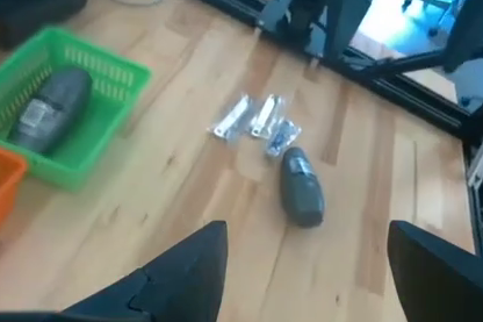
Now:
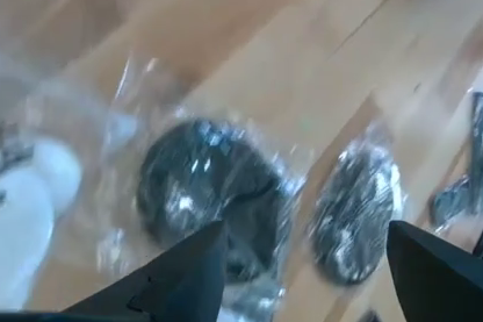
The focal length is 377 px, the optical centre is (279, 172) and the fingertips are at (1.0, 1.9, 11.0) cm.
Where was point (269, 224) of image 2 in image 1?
out of view
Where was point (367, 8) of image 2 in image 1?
[265, 280]
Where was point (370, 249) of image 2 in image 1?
out of view
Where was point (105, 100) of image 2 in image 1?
out of view
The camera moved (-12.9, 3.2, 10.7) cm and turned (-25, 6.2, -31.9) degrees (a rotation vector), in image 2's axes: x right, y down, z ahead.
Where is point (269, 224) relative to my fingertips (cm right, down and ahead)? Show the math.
Match in image 1: out of view, so can't triangulate
Depth ≈ 21.7 cm
Right of the camera = (x − centre x) × depth ÷ focal length = (269 − 279) × 21.7 ÷ 377 = -0.6 cm
Down from the camera = (y − centre y) × depth ÷ focal length = (224 − 172) × 21.7 ÷ 377 = 3.0 cm
From the fingertips = (right, down, depth) − fingertips = (-0.6, 3.0, 21.7) − (1.0, 1.9, 11.0) = (-1.6, 1.1, 10.7) cm
Between the fingers? no
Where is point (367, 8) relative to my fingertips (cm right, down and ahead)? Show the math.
Match in image 1: (265, 280)
Lens distortion: small
With the camera's turn undone = (265, 280) rotated by (25, -6.2, 31.9) degrees = (216, 86)
Parallax in x = 216 − 367 = -151 px
Pixels from centre = 216 − 279 = -63 px
Depth = (focal length × move right − pixels from centre × move ahead) ÷ parallax = (377 × (-12.9) − (-63) × 10.7) ÷ (-151) = (-4863.3 − (-674.1)) ÷ (-151) = -4189.2 ÷ (-151) = 27.7 cm
Right of the camera = (x − centre x) × depth ÷ focal length = (367 − 279) × 27.7 ÷ 377 = 6.5 cm
Down from the camera = (y − centre y) × depth ÷ focal length = (8 − 172) × 27.7 ÷ 377 = -12.0 cm
From the fingertips = (right, down, depth) − fingertips = (6.5, -12.0, 27.7) − (1.0, 1.9, 11.0) = (5.5, -13.9, 16.7) cm
Between the fingers? no
